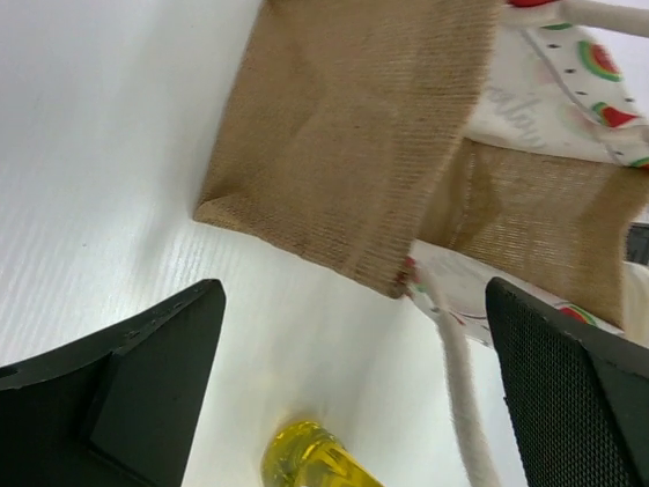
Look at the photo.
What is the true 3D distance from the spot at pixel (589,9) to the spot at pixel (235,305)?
234 mm
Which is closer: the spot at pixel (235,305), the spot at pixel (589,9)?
the spot at pixel (589,9)
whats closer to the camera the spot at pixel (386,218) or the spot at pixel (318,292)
the spot at pixel (386,218)
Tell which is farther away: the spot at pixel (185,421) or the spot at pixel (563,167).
the spot at pixel (563,167)
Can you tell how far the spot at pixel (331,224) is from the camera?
175 mm
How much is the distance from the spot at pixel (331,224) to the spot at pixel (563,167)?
206 mm
